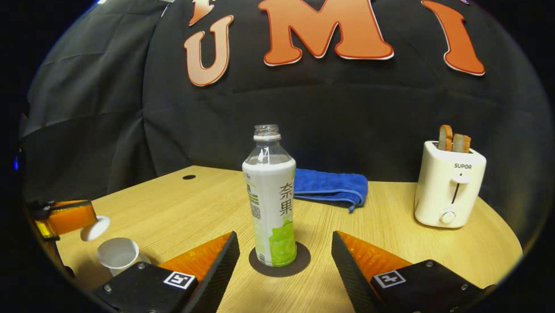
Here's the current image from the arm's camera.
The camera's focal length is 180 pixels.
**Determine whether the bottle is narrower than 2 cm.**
no

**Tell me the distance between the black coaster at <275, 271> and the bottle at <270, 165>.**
Straight line: 16.7 cm.

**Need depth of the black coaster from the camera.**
Around 19.9 cm.

